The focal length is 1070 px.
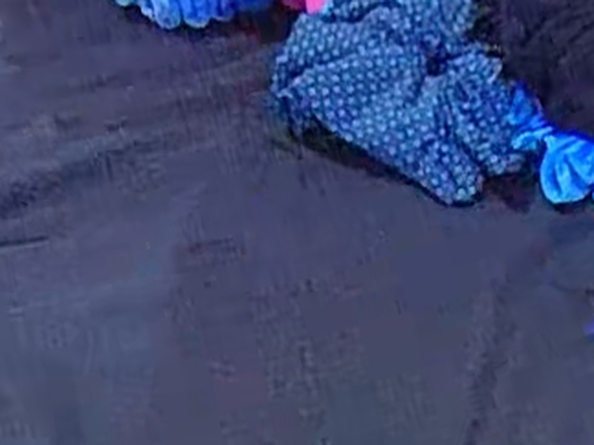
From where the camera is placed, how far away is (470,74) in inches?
20.44

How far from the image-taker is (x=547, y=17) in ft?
1.673

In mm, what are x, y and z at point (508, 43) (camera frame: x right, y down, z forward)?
(101, -86, 520)

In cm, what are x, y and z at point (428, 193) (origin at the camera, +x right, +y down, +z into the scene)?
(6.2, -1.4, 51.0)

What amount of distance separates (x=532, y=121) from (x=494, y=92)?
23 millimetres

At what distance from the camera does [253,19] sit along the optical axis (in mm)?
608

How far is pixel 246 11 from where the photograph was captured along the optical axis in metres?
0.610

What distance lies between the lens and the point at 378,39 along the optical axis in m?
0.516

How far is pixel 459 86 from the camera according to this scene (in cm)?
51.7

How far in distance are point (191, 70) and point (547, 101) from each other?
194mm

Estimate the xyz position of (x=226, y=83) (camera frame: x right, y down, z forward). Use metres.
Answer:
(-0.037, -0.072, 0.560)

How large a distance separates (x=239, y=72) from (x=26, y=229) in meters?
0.143

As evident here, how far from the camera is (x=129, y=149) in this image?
0.532 meters

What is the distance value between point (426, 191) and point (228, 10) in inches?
6.99

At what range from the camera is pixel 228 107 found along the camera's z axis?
547 mm

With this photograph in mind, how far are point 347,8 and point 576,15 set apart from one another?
0.109m

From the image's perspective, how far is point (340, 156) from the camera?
1.682 feet
